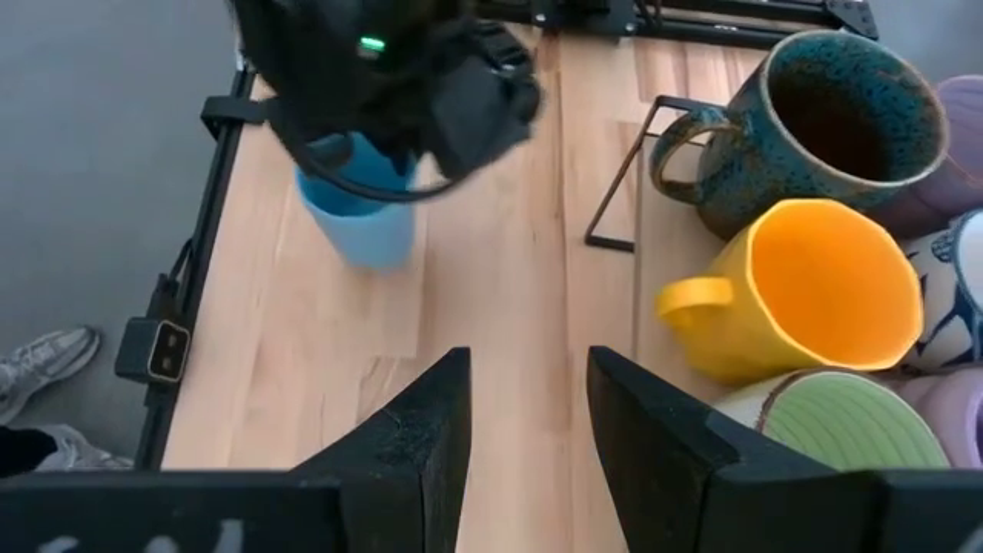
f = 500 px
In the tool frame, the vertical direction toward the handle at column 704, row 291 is down.
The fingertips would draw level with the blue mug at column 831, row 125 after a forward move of 8.3 inches.
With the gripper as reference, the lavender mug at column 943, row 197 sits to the right.
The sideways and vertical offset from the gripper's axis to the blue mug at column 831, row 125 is 7.7 inches to the right and 1.5 inches up.
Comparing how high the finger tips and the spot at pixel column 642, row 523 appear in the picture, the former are higher.
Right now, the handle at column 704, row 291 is 6.5 inches from the gripper tips.
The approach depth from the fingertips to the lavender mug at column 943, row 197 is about 6.5 inches.
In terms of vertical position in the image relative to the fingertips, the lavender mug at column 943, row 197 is further up.
